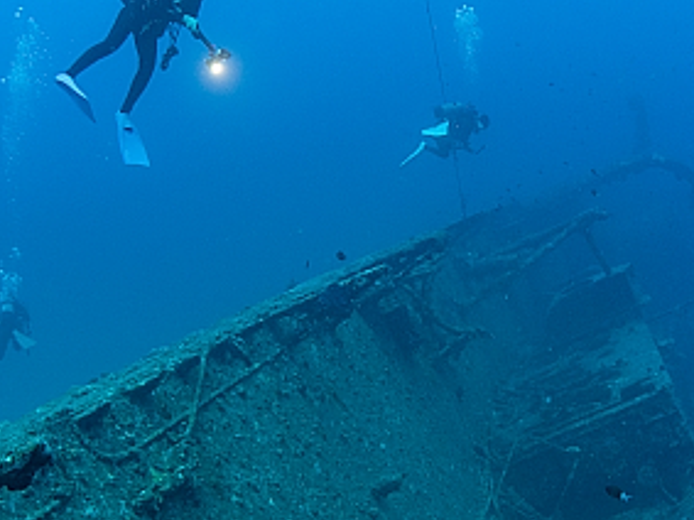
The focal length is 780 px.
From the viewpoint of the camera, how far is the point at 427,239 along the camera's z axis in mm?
10034

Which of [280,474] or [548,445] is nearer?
[280,474]

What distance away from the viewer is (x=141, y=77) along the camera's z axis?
32.5 ft

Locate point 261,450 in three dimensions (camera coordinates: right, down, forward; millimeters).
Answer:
(-625, 1484, 6209)

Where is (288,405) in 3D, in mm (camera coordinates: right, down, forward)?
(-466, 1271, 6875)

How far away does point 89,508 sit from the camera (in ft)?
14.8

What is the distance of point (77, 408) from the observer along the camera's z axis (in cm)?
516

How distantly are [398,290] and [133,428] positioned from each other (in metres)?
4.83

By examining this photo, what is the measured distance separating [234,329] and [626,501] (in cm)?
671

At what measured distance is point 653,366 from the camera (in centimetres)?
1134

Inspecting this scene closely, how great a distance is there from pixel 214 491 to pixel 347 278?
3.09 meters

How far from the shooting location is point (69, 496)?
4.44 meters

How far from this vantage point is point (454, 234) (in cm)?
1587

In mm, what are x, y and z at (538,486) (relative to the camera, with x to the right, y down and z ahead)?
(2727, 3237, 10729)

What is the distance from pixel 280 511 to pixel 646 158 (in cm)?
1924

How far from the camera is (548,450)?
10.6m

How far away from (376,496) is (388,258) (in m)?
2.99

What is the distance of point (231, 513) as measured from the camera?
17.9 ft

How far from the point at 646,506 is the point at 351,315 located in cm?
516

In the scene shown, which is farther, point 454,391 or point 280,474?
point 454,391
